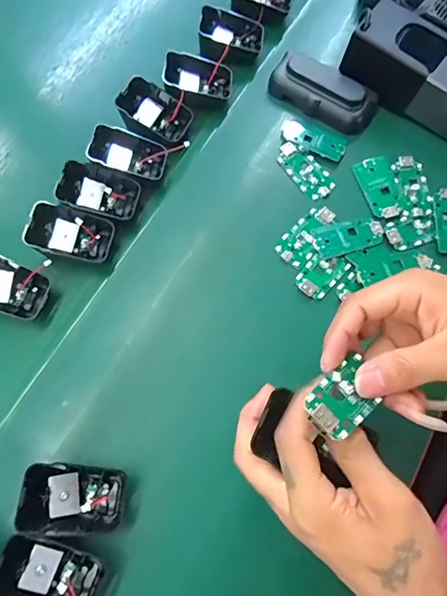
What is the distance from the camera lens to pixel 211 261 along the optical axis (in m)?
0.38

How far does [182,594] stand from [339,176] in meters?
0.38

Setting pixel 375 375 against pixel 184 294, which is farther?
pixel 184 294

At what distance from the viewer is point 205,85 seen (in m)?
0.44

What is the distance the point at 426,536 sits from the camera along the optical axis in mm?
212

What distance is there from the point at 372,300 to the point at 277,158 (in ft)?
0.72

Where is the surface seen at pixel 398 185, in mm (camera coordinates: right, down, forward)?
(167, -107, 405)

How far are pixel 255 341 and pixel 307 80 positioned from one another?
0.857 ft

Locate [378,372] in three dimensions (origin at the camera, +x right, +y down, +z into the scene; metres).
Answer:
(0.088, 0.043, 0.242)

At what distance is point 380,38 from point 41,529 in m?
0.49

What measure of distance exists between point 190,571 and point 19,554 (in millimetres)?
128

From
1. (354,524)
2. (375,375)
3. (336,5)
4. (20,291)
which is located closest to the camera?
(354,524)

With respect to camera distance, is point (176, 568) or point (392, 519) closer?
point (392, 519)

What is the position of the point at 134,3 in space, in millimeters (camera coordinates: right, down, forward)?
(-105, -351, 505)

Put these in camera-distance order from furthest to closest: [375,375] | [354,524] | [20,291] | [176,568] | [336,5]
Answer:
[336,5], [20,291], [176,568], [375,375], [354,524]

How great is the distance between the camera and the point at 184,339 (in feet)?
1.24

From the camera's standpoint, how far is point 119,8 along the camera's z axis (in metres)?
0.50

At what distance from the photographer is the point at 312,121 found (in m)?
0.43

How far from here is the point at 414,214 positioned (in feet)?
1.30

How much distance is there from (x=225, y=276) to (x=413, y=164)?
0.704ft

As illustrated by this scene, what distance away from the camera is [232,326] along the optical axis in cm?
37.8

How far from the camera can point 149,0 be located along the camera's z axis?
1.664 feet
